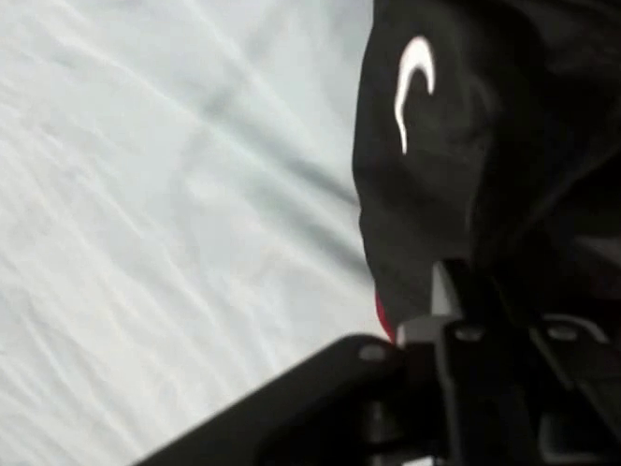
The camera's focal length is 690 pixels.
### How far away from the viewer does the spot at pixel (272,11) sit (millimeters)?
~334 mm

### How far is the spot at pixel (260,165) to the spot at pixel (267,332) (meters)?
~0.130 m

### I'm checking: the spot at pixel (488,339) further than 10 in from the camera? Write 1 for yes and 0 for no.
0

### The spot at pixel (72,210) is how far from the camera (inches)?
~19.9 in

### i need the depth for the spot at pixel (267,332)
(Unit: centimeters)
~46.8 cm

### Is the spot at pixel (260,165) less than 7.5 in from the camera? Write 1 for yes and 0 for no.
0

